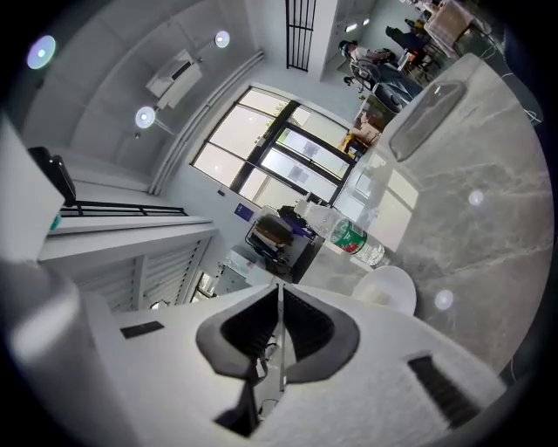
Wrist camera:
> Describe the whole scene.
A wide, tilted view shows an indoor room with a grey marbled tabletop, a gripper at the bottom, and large windows behind. A clear bottle and a round white dish are on the table. People are sitting in the background, and round lights are on the ceiling.
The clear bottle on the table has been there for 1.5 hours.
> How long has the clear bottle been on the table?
1.5 hours
> Is distance camera to point (242,112) smaller than 26 feet? (Y/N)
Y
> Figure out whether point (207,146) or the plate at (390,289) is nearer the camera.
The plate at (390,289) is in front.
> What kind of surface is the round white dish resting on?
It is on a shiny grey tabletop with a marble pattern.
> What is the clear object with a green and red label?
A plastic bottle
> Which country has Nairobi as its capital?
Kenya
> Guess how far point (329,190) is from the lens.
About 12.2 feet.
